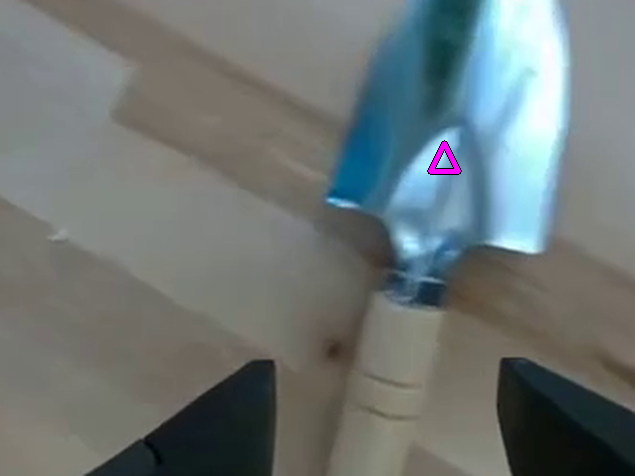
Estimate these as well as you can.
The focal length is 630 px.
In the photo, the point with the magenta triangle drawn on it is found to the right of the gripper.
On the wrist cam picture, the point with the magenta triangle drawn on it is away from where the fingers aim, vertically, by 3.4 cm up.
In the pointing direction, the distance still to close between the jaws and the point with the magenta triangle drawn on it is 4.0 cm.
